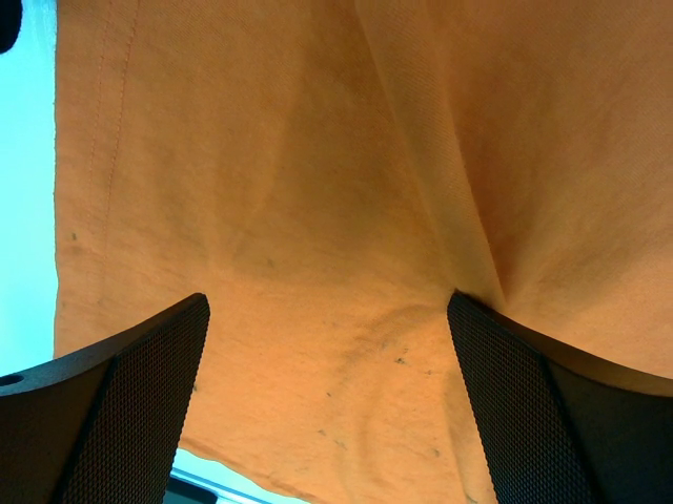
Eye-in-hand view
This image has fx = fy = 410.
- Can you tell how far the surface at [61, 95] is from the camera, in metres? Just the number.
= 0.127
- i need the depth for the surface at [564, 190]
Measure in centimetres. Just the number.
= 11.3
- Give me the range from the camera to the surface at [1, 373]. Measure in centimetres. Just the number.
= 26.9
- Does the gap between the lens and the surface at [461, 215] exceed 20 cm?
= Nope
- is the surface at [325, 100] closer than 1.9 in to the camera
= Nope
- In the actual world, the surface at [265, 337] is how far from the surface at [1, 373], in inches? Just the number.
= 8.3
